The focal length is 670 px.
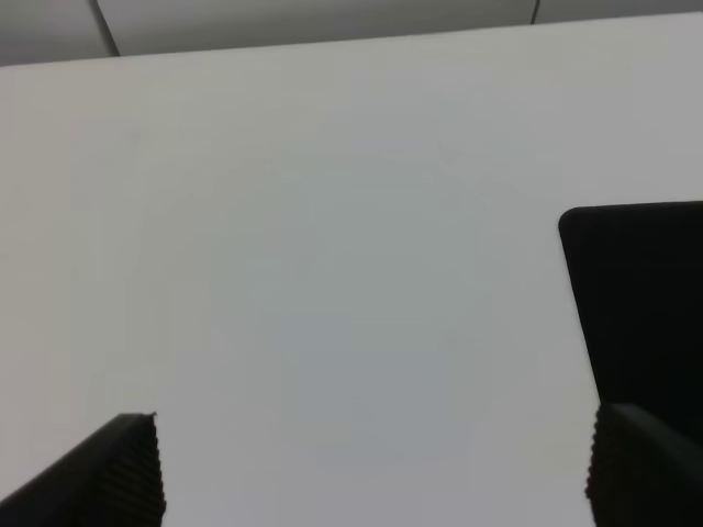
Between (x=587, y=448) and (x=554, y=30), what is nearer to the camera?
(x=587, y=448)

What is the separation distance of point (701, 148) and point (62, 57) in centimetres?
54.7

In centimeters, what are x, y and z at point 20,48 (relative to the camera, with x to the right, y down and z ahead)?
(-28.7, -18.4, 58.7)

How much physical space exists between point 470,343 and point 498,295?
0.042 m

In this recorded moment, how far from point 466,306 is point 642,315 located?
0.115 metres

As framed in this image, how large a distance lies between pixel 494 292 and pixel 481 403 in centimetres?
8.1

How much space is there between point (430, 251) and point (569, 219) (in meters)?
0.103

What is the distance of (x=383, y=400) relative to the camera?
43.4 cm

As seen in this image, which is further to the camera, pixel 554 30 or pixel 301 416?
pixel 554 30

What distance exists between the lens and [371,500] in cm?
40.6

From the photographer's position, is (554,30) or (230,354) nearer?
(230,354)

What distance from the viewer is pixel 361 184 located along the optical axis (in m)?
0.510

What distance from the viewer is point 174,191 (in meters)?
0.504

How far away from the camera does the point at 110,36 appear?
59.2 centimetres

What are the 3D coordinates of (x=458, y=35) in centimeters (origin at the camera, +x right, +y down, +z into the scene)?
(9.4, -19.5, 58.2)

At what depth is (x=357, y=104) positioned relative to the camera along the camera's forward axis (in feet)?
1.791

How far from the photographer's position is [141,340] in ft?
1.478

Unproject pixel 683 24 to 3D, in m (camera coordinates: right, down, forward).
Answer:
(0.293, -0.208, 0.593)

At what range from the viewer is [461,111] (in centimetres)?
54.5

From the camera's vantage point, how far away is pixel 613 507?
10.7 cm

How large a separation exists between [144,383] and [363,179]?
0.216 metres
